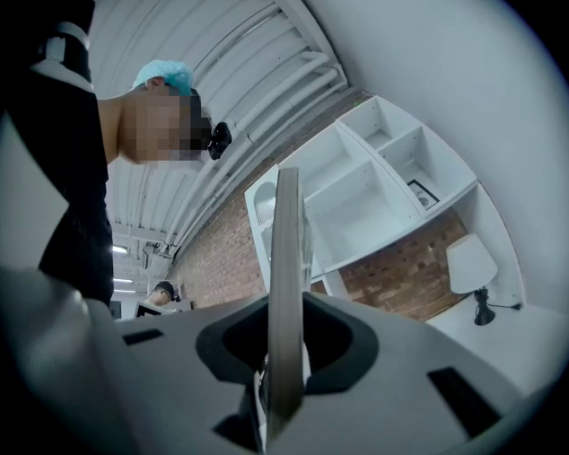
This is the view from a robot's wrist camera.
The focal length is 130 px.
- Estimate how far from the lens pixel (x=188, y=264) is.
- about 2.18 m
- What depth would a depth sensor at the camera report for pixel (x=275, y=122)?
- about 1.05 m
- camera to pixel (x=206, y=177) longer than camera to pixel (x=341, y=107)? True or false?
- true
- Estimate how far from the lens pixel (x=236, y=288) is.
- about 1.25 m
